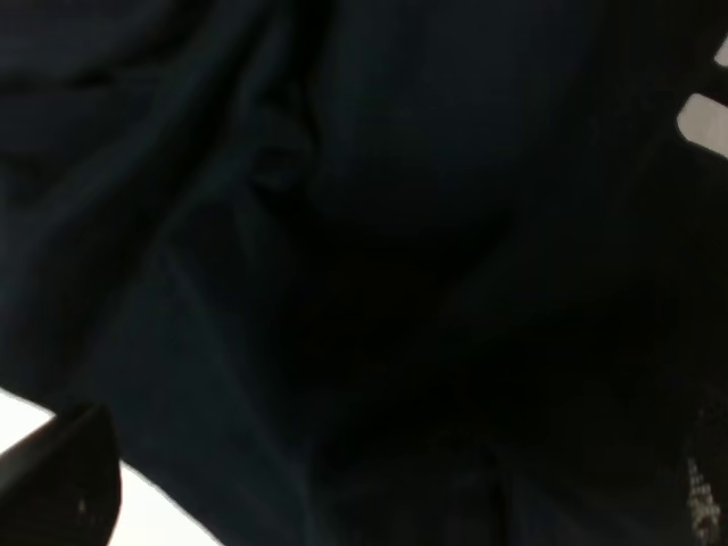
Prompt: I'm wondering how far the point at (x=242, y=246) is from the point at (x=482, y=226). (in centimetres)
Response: About 6.4 centimetres, straight-line.

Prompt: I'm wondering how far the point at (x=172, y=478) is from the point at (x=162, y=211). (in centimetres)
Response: About 7.6 centimetres, straight-line.

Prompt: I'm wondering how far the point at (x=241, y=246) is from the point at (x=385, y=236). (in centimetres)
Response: About 3.9 centimetres, straight-line.

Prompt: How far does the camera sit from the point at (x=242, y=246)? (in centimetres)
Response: I'd say 18.7 centimetres.

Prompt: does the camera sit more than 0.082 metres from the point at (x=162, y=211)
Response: Yes

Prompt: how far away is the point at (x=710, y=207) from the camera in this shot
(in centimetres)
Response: Around 17.2 centimetres.

